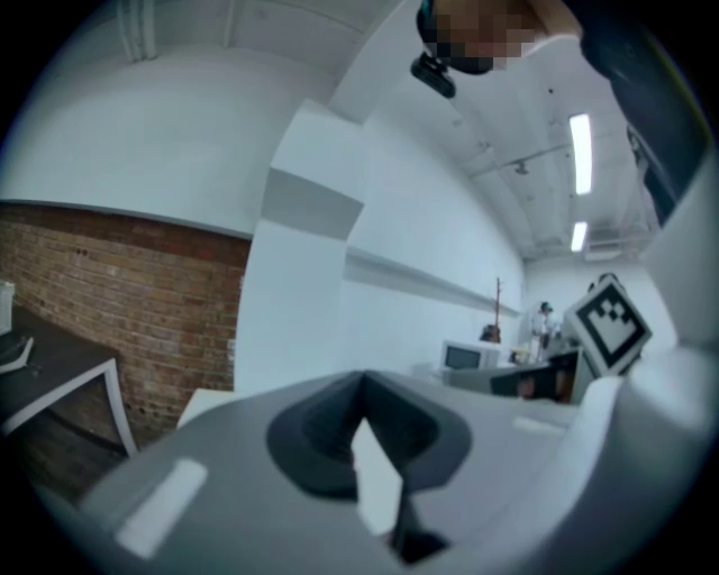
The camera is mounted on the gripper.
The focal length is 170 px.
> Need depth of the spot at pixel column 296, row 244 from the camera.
677 millimetres
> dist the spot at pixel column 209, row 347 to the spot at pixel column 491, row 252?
3108 millimetres
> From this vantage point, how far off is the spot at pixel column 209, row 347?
612 millimetres
